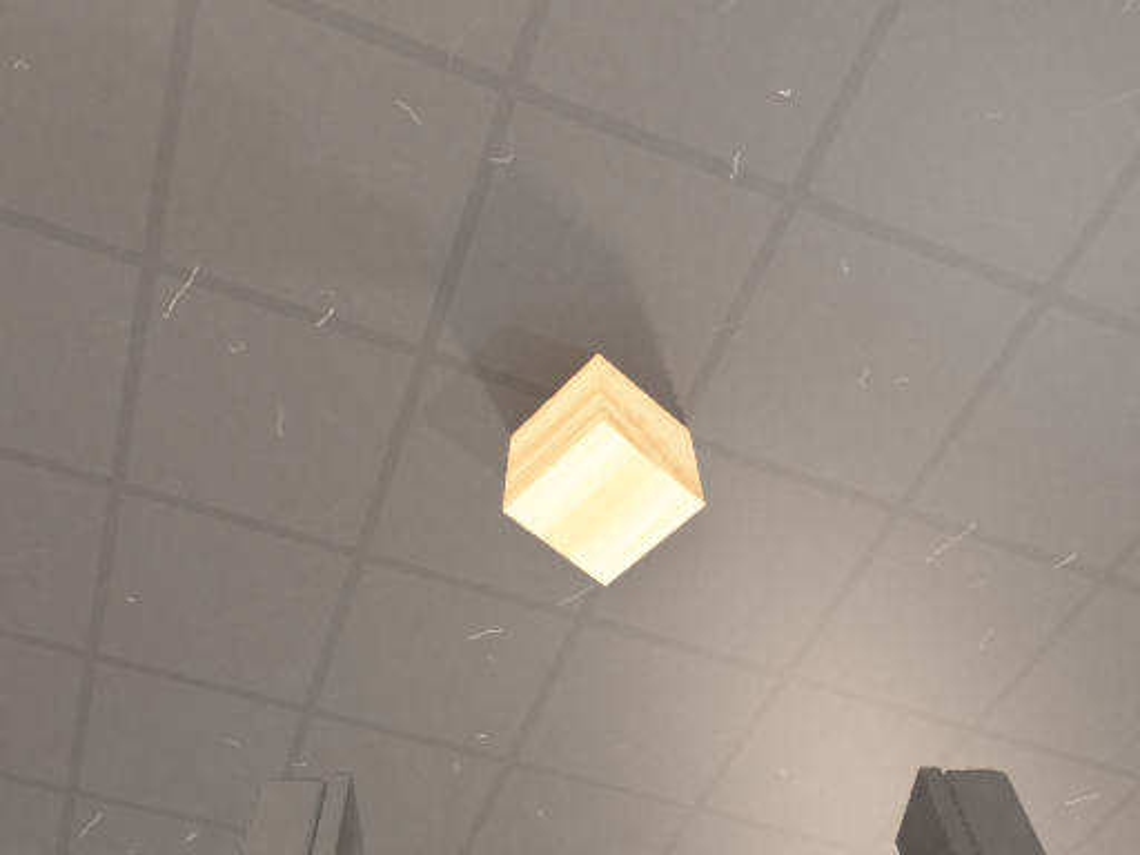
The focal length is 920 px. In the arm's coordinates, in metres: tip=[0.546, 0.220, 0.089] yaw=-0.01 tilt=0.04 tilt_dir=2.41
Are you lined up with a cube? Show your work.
Cube: pixel (602, 473)
Where the gripper would land: (611, 444)
Gap right in the image ≈ -0.002 m
Gap up in the image ≈ -0.006 m
Image right, in the arm's axes = (cos(yaw), sin(yaw)) = (cos(-0.01), sin(-0.01)) = (1.000, -0.010)
Image up, in the arm's axes = (-sin(yaw), cos(yaw)) = (0.010, 1.000)
Move = gap right × image right + gap up × image up = -0.002 × (1.000, -0.010) + (-0.006) × (0.010, 1.000) = (-0.002, -0.006) m
Target = tip + move = (0.546, 0.220) + (-0.002, -0.006) = (0.544, 0.214) m
Length of the move = √((-0.002)² + (-0.006)²) = 0.006 m
Lined up (within 0.02 m)? 0.006 < 0.02, so yes
